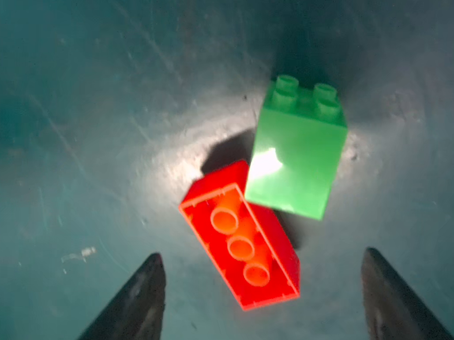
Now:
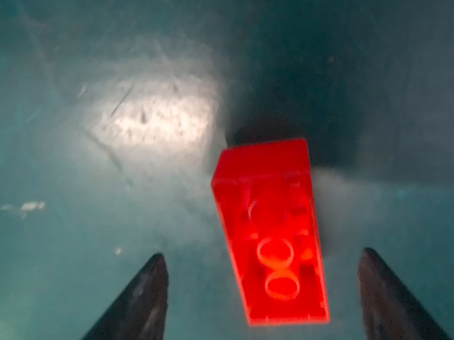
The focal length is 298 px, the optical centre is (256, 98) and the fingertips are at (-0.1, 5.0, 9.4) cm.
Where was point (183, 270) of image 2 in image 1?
[200, 280]
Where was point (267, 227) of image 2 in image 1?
[228, 229]
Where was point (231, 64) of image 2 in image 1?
[182, 120]
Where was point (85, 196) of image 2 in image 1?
[119, 236]
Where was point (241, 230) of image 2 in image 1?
[212, 236]
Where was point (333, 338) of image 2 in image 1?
[336, 319]
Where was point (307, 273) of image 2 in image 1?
[270, 261]
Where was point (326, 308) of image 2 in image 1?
[293, 286]
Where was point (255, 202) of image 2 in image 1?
[215, 212]
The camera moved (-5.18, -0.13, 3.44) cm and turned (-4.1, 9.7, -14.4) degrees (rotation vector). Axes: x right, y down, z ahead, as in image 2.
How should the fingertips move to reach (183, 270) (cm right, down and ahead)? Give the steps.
In image 1: (200, 280)
Lens distortion: small
Corrected for the turn = (200, 280) rotated by (4.1, -9.7, 14.4) degrees = (107, 236)
Shift in x = 107 - 183 = -76 px
Pixels from centre = 107 - 256 = -149 px
Depth = (focal length * move right - pixels from centre * move ahead) / shift = (298 * (-5.18) - (-149) * 3.44) / (-76) = (-1543.64 - (-512.56)) / (-76) = -1031.08 / (-76) = 13.6 cm
Right of the camera: about -3.4 cm
Down from the camera: about 7.4 cm
From the fingertips = (right, down, depth) - fingertips = (-3.4, 7.4, 13.6) - (-0.1, 5.0, 9.4) = (-3.3, 2.4, 4.2) cm
Between the fingers? no
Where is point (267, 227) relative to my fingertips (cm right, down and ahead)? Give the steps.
In image 1: (228, 229)
Lens distortion: small
Corrected for the turn = (228, 229) rotated by (4.1, -9.7, 14.4) degrees = (148, 192)
Shift in x = 148 - 267 = -119 px
Pixels from centre = 148 - 256 = -108 px
Depth = (focal length * move right - pixels from centre * move ahead) / shift = (298 * (-5.18) - (-108) * 3.44) / (-119) = (-1543.64 - (-371.52)) / (-119) = -1172.12 / (-119) = 9.8 cm
Right of the camera: about 0.4 cm
Down from the camera: about 4.0 cm
From the fingertips = (right, down, depth) - fingertips = (0.4, 4.0, 9.8) - (-0.1, 5.0, 9.4) = (0.5, -1.0, 0.4) cm
Between the fingers? maybe
